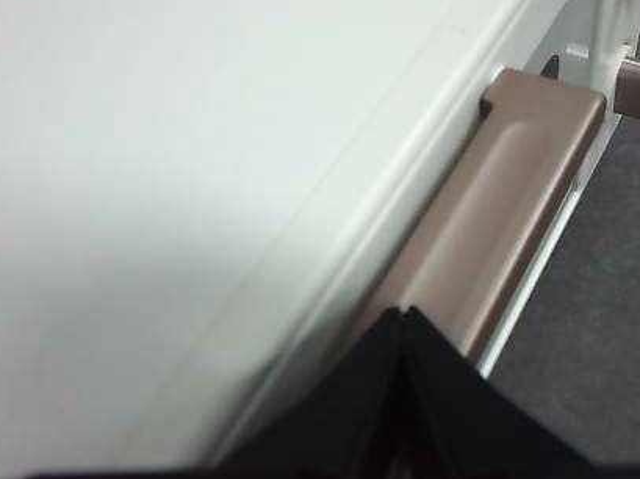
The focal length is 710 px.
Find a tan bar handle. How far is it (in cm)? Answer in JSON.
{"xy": [463, 259], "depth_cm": 15.1}
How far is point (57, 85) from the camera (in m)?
0.175
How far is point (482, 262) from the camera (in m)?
0.150
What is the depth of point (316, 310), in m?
0.139
